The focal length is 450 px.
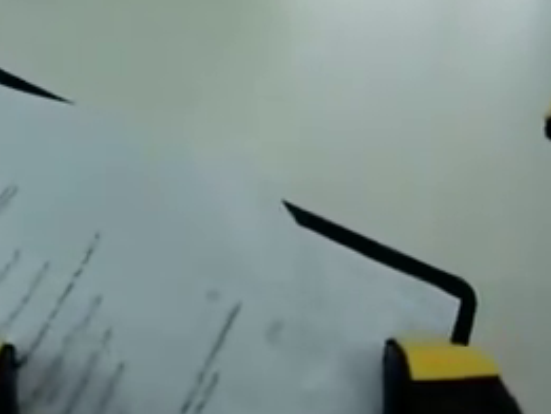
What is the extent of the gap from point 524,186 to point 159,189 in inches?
7.23

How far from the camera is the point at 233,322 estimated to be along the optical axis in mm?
135

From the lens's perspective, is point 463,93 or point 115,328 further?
point 463,93

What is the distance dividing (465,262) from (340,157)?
7.5cm

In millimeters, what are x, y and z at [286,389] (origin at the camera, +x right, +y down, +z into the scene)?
(5, 53, 123)

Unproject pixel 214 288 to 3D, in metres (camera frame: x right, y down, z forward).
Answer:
(-0.019, 0.026, 0.141)

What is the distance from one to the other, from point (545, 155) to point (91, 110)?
0.25 m

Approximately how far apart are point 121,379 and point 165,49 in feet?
0.63

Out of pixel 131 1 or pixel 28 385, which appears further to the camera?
pixel 131 1

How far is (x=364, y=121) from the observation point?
22.5cm

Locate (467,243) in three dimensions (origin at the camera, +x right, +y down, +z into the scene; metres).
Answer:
(0.084, 0.018, 0.182)

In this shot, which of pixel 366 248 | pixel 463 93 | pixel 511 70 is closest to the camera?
pixel 366 248

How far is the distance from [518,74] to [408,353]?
271 millimetres

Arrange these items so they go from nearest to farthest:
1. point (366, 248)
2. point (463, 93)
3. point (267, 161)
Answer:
point (366, 248)
point (267, 161)
point (463, 93)

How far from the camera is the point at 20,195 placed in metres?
0.15

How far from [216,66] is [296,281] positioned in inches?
5.66

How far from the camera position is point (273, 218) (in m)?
0.16

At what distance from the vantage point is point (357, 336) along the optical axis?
13.6 cm

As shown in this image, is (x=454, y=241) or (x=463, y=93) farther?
(x=463, y=93)

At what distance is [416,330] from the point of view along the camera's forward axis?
0.460ft

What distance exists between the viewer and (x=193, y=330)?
131mm

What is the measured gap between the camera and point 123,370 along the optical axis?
0.12 m

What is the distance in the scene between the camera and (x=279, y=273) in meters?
0.15
